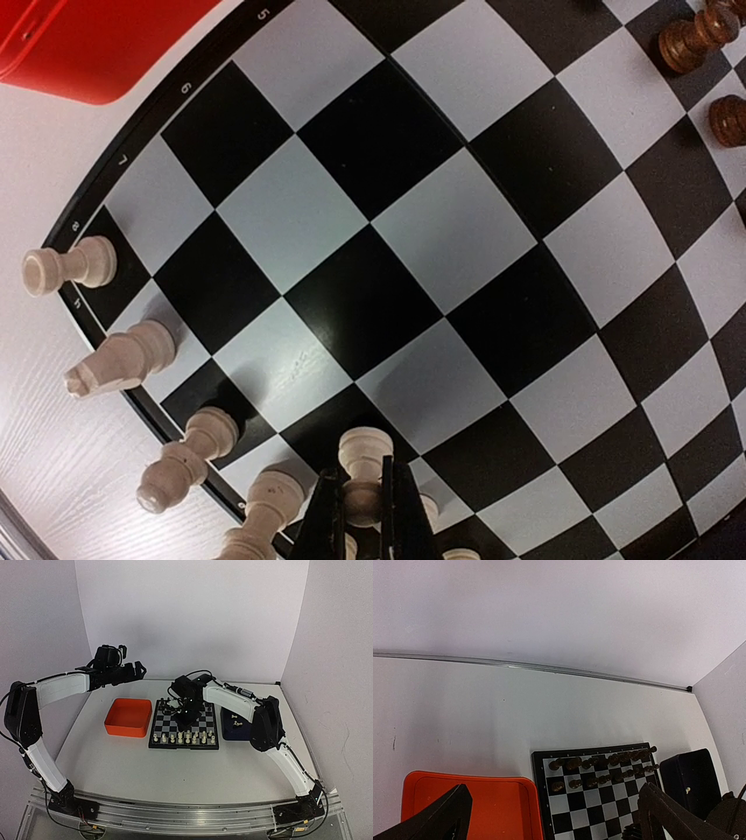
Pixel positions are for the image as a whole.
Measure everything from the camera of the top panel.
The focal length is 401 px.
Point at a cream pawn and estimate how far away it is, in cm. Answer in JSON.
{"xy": [365, 455], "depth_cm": 10.3}
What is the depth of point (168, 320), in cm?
11.6
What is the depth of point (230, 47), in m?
0.100
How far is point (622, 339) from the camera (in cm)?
9.9
